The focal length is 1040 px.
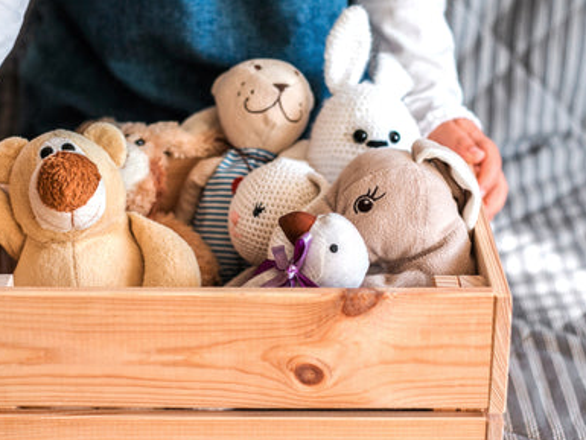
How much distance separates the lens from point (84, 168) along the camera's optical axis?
70 cm

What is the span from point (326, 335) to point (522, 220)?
681mm

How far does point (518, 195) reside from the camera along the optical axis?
4.32ft

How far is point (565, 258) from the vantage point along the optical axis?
1.22 m

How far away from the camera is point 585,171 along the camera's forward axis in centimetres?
136

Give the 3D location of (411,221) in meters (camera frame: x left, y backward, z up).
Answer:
(-0.08, -0.75, 0.00)

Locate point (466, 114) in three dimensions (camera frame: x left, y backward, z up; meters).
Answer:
(-0.17, -1.03, 0.10)

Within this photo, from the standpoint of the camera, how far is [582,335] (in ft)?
3.54

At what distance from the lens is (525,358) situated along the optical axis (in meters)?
1.04

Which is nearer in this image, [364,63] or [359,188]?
[359,188]

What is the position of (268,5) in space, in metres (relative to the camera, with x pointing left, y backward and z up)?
(0.02, -1.00, 0.21)

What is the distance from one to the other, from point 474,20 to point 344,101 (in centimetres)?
48

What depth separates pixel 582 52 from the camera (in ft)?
4.34

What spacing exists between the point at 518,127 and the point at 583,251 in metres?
0.20

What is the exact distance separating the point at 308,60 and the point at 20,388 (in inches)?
18.1

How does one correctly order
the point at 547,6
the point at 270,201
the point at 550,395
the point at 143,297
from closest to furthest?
the point at 143,297 → the point at 270,201 → the point at 550,395 → the point at 547,6

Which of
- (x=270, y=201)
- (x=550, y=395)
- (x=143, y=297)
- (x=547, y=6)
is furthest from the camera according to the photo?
(x=547, y=6)

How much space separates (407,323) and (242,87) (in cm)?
31

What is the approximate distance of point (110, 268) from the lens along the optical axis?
748mm

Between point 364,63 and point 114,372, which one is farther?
point 364,63

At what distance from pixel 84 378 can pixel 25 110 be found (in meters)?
0.54

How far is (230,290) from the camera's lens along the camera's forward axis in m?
0.66

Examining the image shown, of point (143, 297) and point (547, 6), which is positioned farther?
point (547, 6)
